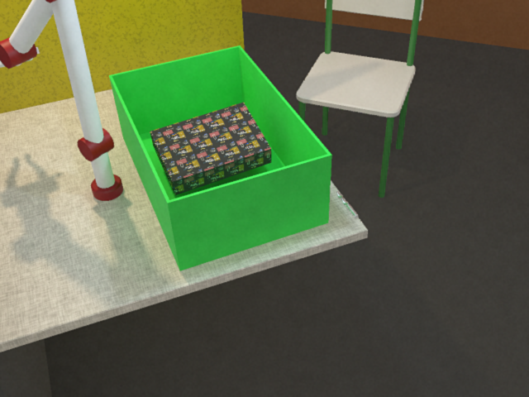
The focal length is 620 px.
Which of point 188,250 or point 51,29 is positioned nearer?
point 188,250

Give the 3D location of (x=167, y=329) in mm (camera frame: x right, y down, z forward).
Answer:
(-359, 484, 2292)

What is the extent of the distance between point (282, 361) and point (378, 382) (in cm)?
33.7

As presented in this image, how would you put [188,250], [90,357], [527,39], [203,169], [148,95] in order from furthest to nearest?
[527,39] → [90,357] → [148,95] → [203,169] → [188,250]

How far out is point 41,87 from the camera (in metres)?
2.036

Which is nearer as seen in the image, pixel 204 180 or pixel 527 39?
pixel 204 180

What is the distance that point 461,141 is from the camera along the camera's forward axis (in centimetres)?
309.6

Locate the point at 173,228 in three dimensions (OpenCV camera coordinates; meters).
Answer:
(-0.206, 0.068, 1.399)

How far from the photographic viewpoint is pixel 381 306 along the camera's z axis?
7.671ft

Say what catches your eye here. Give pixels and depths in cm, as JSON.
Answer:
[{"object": "box", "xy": [210, 148], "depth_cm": 165.2}]

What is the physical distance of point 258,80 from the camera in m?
1.784

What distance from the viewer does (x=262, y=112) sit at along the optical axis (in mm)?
1831

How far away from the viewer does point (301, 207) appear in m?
1.523

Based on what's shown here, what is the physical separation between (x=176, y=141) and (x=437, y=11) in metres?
2.693

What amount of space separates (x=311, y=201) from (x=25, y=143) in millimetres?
951

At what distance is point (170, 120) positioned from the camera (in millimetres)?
1932

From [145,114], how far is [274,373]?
977 mm

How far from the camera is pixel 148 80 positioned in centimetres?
181.8
